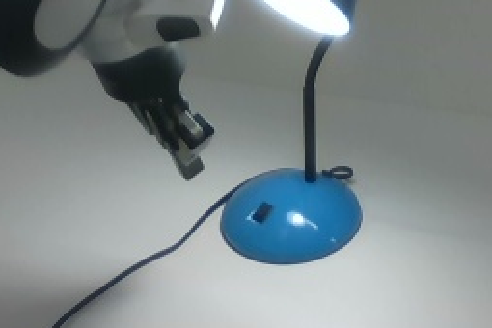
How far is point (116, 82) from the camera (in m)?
0.94
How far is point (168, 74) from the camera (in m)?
0.95
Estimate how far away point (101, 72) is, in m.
0.94
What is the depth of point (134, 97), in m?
0.95
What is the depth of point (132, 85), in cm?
94.1
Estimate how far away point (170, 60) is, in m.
0.94
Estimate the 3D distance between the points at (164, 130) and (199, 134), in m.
0.06
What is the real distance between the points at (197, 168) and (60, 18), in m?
0.29
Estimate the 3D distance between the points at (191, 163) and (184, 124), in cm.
8.3
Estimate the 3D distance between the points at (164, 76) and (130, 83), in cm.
2.9
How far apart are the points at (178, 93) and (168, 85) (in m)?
0.01
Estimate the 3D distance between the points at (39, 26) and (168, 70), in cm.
17.5
